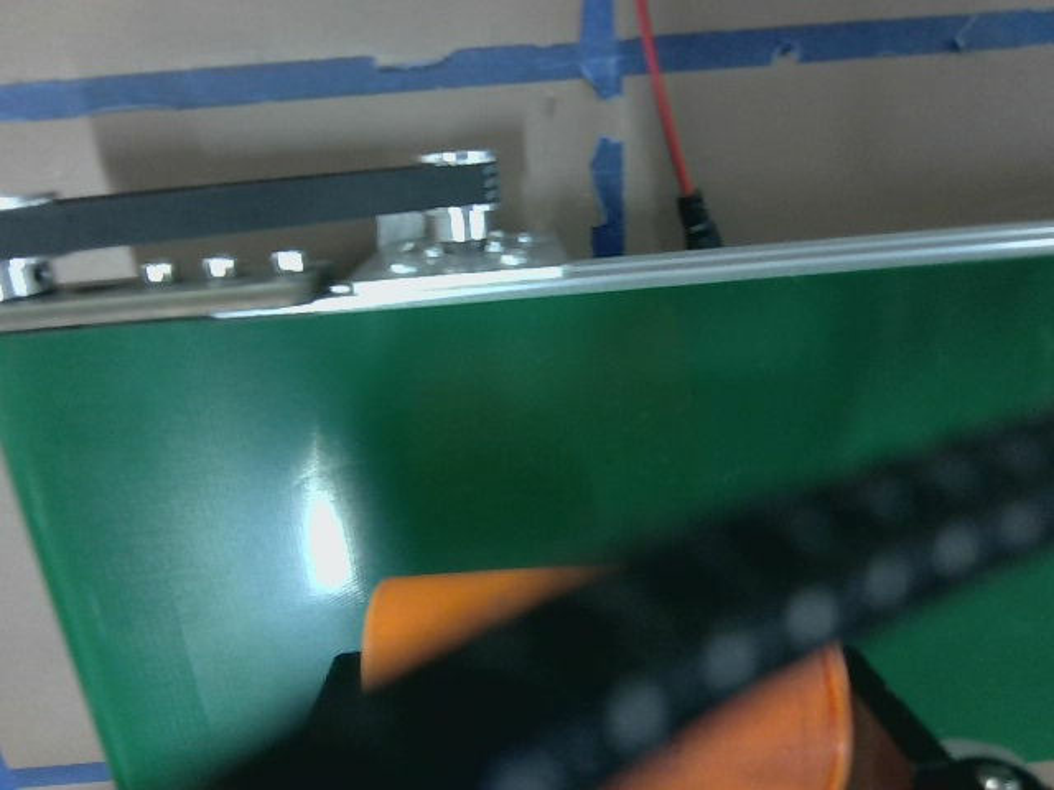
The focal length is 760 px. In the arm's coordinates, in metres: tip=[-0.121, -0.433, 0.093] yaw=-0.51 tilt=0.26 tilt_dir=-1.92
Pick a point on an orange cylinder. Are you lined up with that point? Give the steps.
Orange cylinder: at (781, 736)
Going straight down, the gripper lands at: (590, 670)
Gap right in the picture: about 0.031 m
Gap up in the picture: about 0.004 m
Picture right, in the arm's axes = (cos(yaw), sin(yaw)) = (cos(-0.51), sin(-0.51)) = (0.873, -0.488)
Picture up, in the arm's axes = (-sin(yaw), cos(yaw)) = (0.488, 0.873)
Move = gap right * picture right + gap up * picture up = 0.031 * (0.873, -0.488) + 0.004 * (0.488, 0.873) = (0.029, -0.012) m
Goal = tip + move = (-0.121, -0.433) + (0.029, -0.012) = (-0.092, -0.445) m
Distance to move = sqrt(0.029^2 + (-0.012)^2) = 0.031 m
Lined up (within 0.02 m)? 0.031 >= 0.02, so no
